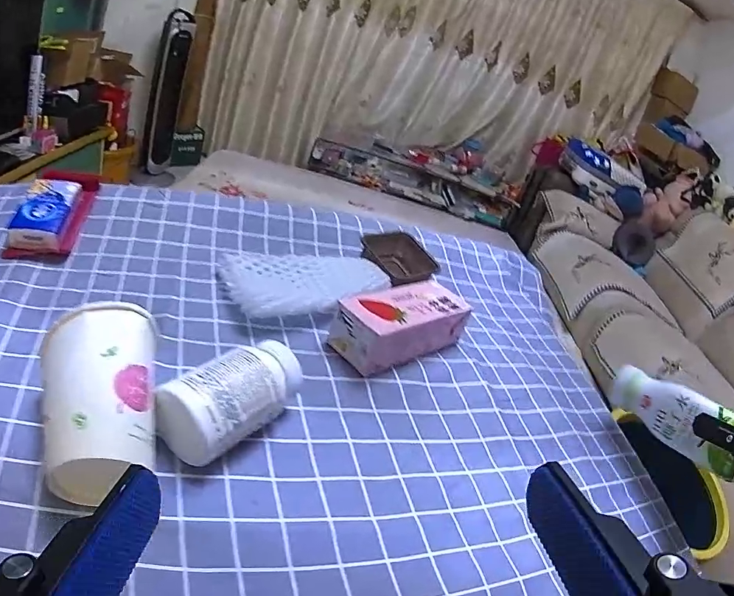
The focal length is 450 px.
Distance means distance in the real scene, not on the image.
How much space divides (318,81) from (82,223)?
2.593m

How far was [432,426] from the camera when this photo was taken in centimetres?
31.0

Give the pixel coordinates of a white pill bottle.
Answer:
[228,403]

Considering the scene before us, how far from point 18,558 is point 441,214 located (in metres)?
2.579

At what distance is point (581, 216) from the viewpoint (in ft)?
7.003

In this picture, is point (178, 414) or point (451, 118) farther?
point (451, 118)

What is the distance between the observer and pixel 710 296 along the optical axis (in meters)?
1.639

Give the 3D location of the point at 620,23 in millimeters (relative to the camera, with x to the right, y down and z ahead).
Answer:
(1680, -1851, 2247)

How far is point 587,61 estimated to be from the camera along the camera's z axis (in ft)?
7.995

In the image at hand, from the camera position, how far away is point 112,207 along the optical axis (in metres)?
0.395

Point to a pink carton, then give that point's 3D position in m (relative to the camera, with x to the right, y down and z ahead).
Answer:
(398, 325), at (0.023, 0.020, 0.328)

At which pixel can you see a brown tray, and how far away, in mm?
(402, 256), 456 mm

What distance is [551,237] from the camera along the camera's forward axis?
213.9cm

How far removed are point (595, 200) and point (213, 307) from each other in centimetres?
238.4

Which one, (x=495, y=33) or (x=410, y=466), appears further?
(x=495, y=33)

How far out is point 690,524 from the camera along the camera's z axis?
437 millimetres

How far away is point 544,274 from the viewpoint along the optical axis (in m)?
2.079

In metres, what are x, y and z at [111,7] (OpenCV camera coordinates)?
(-1.282, -1.578, 1.740)

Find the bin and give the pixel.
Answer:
[715, 517]

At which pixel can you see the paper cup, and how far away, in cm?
[99, 399], 17.2 cm

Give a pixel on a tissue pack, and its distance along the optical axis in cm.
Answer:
(44, 215), 32.1 cm

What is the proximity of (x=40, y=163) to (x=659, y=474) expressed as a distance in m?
1.985

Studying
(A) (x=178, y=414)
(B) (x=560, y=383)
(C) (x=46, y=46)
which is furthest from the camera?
(C) (x=46, y=46)
